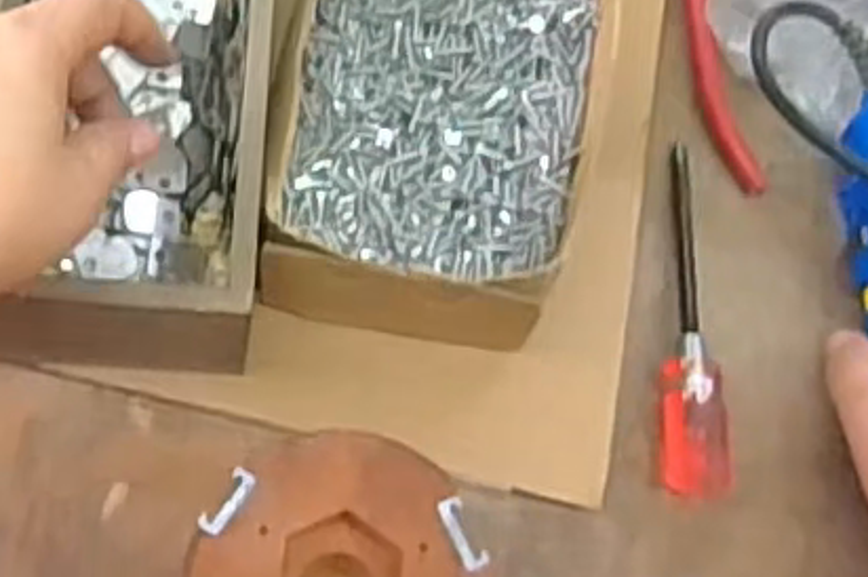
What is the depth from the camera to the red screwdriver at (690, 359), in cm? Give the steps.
Edge pixels: (686, 148), (683, 499)
Real size across the view ≈ 12.6 cm
Apparent size = √((686 - 683)² + (499 - 148)²) = 351 px
Focal length ≈ 1220 px
Depth = focal length · real size / apparent size = 1220 · 12.6 / 351 = 43.8 cm
